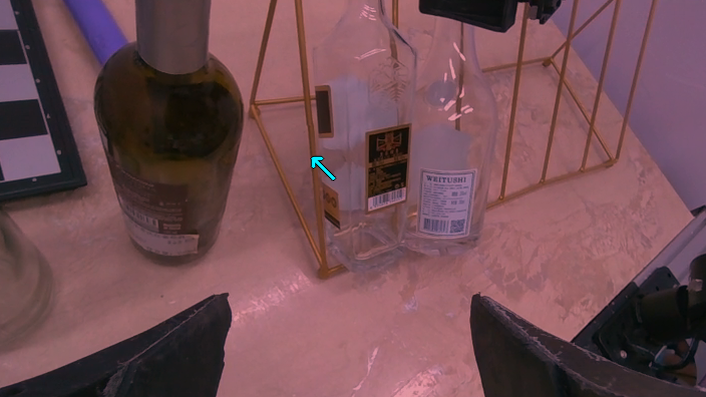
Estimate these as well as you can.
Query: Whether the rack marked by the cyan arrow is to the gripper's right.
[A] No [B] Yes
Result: A
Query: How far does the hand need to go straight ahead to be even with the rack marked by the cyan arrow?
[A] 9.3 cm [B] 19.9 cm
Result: B
